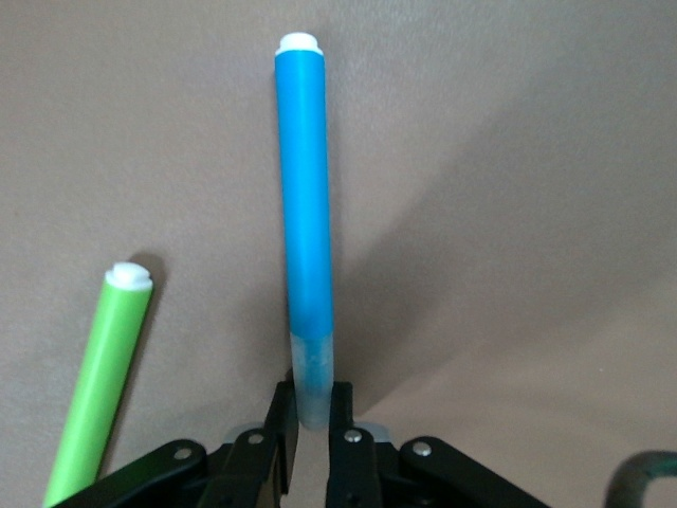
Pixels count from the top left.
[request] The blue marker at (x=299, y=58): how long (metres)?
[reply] 0.131 m
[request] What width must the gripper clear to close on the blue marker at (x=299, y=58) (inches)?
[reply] 0.6 in
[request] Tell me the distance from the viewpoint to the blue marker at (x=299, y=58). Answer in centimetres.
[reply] 11.4 cm
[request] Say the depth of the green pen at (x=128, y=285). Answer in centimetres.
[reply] 13.2 cm
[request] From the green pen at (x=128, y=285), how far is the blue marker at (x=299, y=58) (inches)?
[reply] 3.5 in
